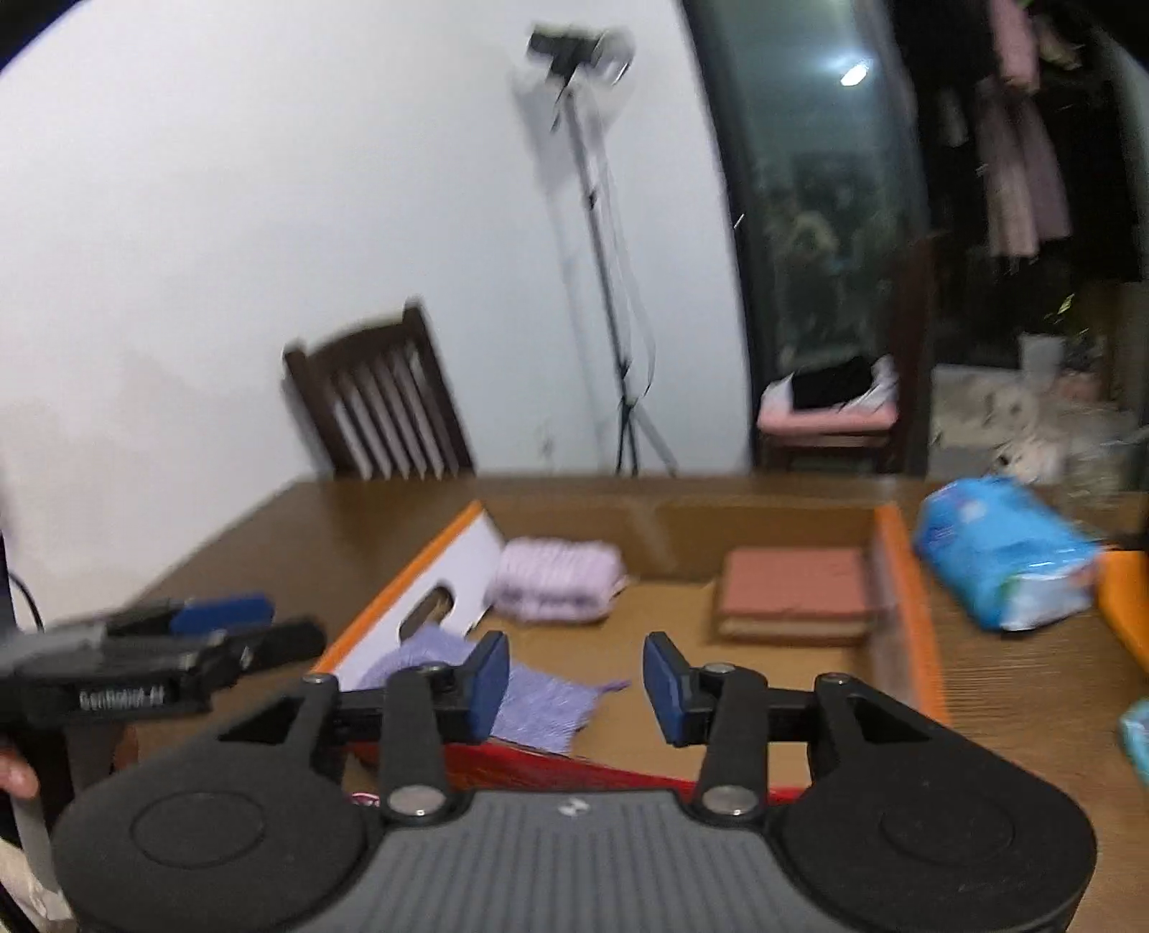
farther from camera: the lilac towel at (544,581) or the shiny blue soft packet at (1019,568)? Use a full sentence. Of the pair the lilac towel at (544,581) and the shiny blue soft packet at (1019,568), the one farther out is the lilac towel.
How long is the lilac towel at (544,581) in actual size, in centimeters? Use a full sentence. The estimated length of the lilac towel at (544,581) is 10.0 cm.
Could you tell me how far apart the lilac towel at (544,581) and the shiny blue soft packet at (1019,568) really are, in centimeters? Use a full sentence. The real-world distance between the lilac towel at (544,581) and the shiny blue soft packet at (1019,568) is approximately 34.4 cm.
